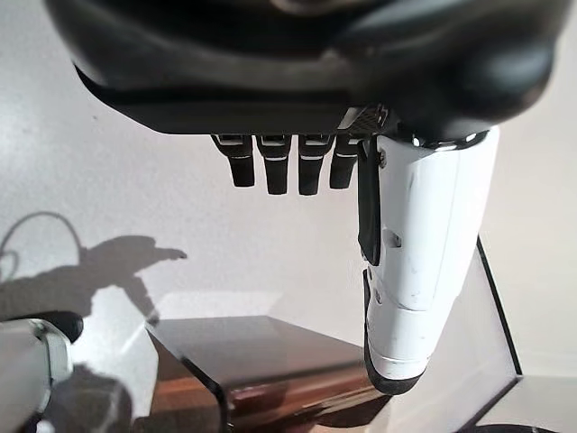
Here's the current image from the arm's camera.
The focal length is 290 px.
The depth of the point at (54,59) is 57.3 centimetres.
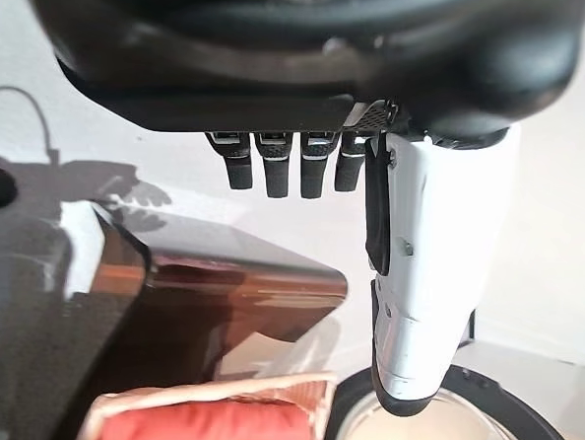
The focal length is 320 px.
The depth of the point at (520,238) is 136.9 centimetres.
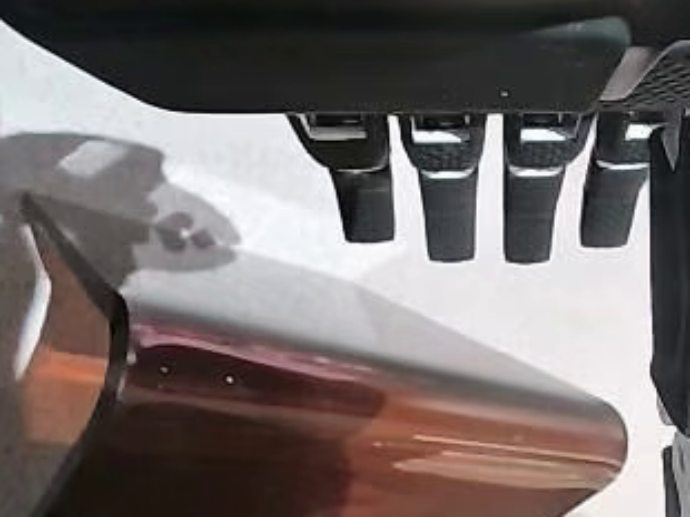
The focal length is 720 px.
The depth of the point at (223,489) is 27.1 centimetres.
